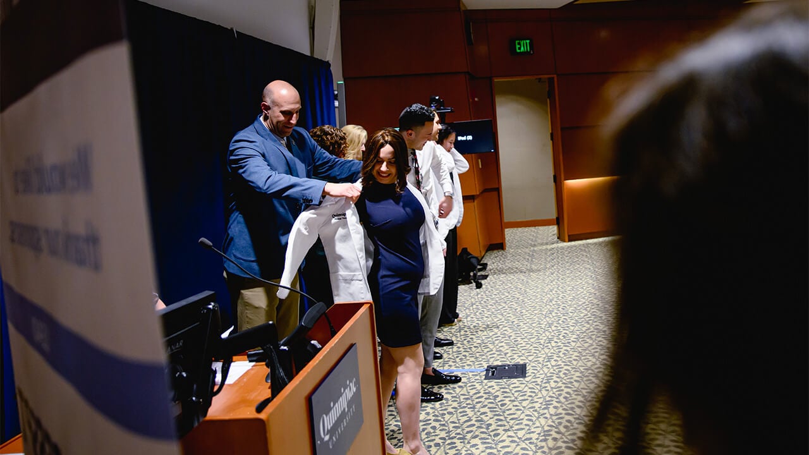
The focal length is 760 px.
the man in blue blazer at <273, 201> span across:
0.59 meters
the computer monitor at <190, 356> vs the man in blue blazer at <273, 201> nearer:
the computer monitor
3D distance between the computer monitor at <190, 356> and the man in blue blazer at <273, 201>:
1.54 meters
